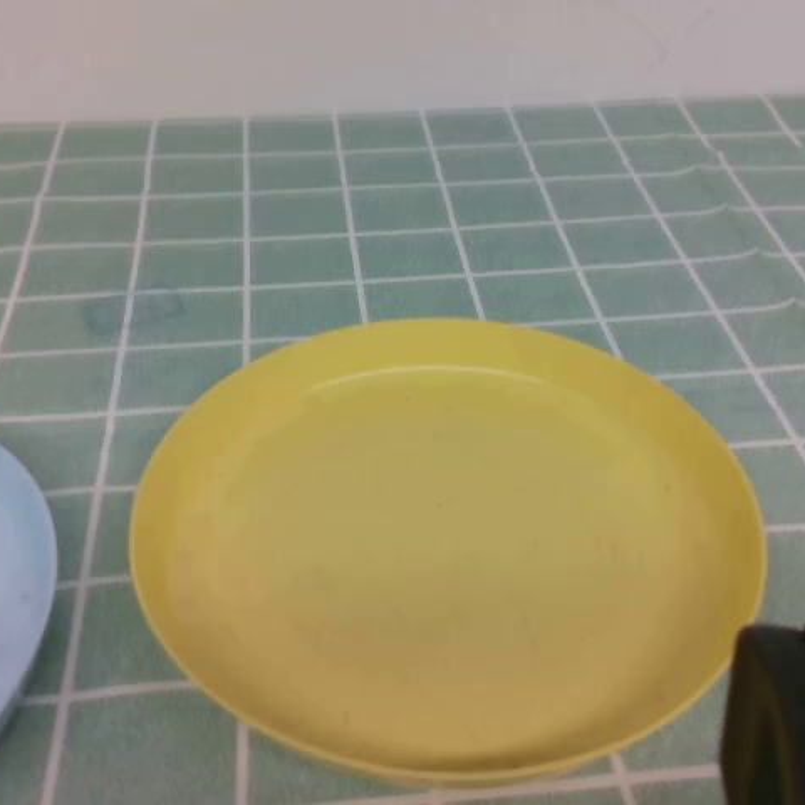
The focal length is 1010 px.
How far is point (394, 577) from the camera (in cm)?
30.9
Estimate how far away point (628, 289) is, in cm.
42.3
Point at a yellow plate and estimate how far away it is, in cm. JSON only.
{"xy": [448, 547], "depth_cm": 31.8}
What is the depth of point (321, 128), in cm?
51.6
